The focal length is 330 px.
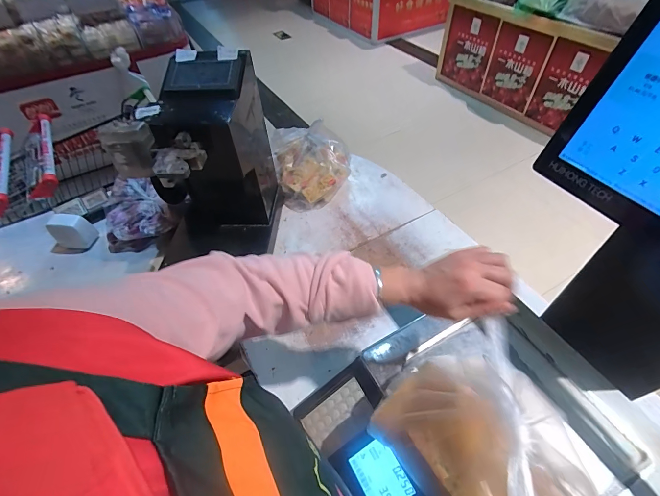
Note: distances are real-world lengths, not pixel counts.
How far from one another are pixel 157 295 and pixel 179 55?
0.548 meters

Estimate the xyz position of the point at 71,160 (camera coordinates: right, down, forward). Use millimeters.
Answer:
(-1504, -511, 1927)

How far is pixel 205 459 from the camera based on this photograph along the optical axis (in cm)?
22.2

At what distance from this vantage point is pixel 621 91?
340 millimetres

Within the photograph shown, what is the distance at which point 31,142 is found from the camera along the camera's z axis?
1.140 metres

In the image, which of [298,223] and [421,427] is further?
[298,223]

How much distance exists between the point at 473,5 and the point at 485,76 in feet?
1.521

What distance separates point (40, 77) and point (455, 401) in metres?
2.553

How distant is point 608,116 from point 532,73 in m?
2.138

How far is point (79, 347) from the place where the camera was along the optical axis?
0.670 feet

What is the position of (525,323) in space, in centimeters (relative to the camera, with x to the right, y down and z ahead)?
(31.9, 12.3, 54.3)

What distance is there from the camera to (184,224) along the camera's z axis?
2.912 ft

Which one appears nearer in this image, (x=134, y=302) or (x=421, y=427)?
(x=134, y=302)

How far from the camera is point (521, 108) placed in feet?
7.330

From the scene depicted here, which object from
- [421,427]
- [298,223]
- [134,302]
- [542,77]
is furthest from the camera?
[542,77]

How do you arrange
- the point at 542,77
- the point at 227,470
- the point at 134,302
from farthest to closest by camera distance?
the point at 542,77
the point at 134,302
the point at 227,470

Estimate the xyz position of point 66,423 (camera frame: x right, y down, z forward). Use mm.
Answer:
(-137, 91, 172)

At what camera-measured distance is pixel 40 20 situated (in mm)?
1888

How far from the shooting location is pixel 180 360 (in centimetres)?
24.9

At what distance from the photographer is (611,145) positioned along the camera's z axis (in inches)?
13.99

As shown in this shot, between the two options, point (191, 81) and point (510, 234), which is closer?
point (191, 81)

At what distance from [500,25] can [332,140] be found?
71.17 inches

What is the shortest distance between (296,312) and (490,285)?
0.727 ft
